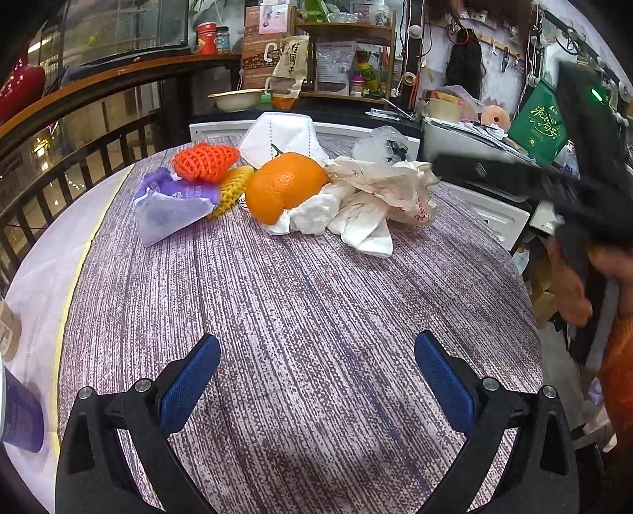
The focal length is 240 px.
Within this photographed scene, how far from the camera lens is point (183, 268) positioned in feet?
0.63

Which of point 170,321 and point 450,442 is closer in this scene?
point 450,442

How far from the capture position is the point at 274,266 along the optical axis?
19.9cm

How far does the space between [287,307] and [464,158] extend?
0.15 meters

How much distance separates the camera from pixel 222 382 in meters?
0.13

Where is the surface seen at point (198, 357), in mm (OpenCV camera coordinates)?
(-50, 39, 88)

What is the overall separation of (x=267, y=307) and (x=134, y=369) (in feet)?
0.36

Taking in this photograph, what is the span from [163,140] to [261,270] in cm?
144.5

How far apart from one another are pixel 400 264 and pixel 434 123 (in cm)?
52.8

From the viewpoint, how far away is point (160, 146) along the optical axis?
1102mm

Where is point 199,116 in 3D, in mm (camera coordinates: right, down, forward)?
(-415, -524, 664)

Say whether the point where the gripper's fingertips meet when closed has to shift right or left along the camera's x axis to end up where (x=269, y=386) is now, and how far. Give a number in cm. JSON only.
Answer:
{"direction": "left", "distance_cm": 2.8}

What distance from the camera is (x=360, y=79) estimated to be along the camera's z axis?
26.93 inches

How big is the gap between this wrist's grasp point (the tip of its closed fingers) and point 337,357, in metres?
0.03

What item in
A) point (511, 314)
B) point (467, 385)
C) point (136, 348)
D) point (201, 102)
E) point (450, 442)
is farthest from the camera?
point (201, 102)

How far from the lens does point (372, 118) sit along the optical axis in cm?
57.1

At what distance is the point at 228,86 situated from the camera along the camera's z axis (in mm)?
891

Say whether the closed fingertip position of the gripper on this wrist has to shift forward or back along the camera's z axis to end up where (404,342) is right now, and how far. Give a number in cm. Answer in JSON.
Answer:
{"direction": "forward", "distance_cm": 2.2}

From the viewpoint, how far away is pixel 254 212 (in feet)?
0.69

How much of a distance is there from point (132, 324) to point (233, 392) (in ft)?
0.33

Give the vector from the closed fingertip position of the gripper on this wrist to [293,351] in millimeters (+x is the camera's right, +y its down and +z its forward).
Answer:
(-15, 19, 15)

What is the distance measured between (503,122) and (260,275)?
106.0cm

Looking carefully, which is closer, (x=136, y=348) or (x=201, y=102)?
(x=136, y=348)

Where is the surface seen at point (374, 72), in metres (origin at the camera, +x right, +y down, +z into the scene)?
(0.206, -0.703, 0.660)

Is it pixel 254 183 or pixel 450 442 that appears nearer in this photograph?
pixel 450 442

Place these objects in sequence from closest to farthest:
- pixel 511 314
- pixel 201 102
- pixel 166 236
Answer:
pixel 511 314
pixel 166 236
pixel 201 102

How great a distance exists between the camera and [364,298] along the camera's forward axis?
0.18m
